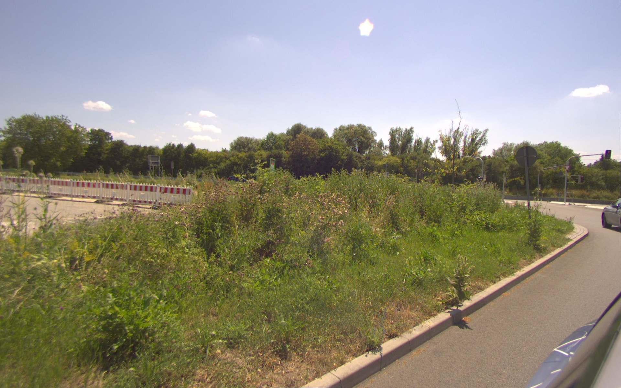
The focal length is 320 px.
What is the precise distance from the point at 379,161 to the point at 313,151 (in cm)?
1287

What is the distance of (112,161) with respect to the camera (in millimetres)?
69567

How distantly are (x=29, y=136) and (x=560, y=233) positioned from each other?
158 ft

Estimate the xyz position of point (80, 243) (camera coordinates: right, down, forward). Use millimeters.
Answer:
(-3015, 680, 4284)

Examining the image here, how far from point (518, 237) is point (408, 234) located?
341cm

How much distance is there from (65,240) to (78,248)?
0.50 meters

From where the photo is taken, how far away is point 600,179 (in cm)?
6572

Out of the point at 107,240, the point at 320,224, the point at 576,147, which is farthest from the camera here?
the point at 576,147

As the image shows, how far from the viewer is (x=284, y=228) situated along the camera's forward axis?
18.2ft

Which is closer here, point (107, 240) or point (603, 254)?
point (107, 240)

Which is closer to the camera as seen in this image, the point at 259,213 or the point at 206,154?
the point at 259,213

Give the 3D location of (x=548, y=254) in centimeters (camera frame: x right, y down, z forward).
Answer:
(560, 143, 743)

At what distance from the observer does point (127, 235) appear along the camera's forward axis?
391 centimetres

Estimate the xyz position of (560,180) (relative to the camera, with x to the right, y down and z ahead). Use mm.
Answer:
(51840, -1892, 65566)

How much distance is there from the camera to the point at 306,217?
6597 millimetres

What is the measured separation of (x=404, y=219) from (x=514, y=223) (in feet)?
17.7

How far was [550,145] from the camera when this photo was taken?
78.9 m

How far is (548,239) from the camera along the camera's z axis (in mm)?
8925

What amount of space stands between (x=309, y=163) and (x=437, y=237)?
54.3m

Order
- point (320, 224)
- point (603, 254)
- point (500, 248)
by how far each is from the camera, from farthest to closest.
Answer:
point (603, 254) → point (500, 248) → point (320, 224)

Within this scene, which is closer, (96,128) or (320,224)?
(320,224)

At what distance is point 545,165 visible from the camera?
213ft

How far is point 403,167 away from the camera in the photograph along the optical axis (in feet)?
216
